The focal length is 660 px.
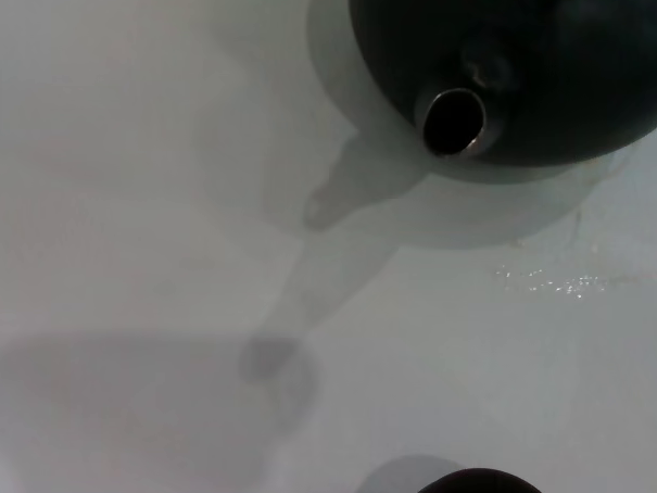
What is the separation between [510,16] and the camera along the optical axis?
153mm

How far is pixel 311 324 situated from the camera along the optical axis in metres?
0.217

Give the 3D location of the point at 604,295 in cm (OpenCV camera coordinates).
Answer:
(9.2, 1.6, 22.2)

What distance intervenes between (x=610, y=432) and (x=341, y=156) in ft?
0.412

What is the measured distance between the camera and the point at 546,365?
215 millimetres

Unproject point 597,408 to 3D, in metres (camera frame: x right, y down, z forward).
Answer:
(0.085, 0.051, 0.211)

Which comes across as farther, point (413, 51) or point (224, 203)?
point (224, 203)

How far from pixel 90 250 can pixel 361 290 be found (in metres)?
0.092

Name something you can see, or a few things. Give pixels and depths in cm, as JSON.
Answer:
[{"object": "teapot", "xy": [546, 55], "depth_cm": 15.6}]

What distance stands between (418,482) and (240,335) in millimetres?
72

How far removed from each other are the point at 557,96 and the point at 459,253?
0.246 ft

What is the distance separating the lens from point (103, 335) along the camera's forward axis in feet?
0.705

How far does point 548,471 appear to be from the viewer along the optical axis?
0.203 meters

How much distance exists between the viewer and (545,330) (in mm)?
218

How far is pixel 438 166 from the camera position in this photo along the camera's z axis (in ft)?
0.769

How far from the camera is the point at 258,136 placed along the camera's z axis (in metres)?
0.237
